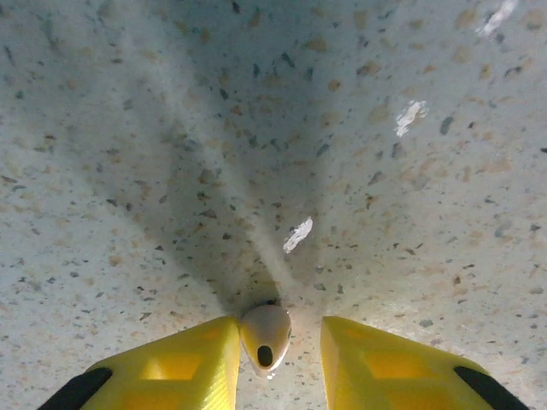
* **width of the whitish earbud:** 12 millimeters.
* **the whitish earbud maximum length:** 18 millimeters.
* **line length the whitish earbud located at (265, 328) to the faint white scratch located at (302, 230):** 28 millimeters.
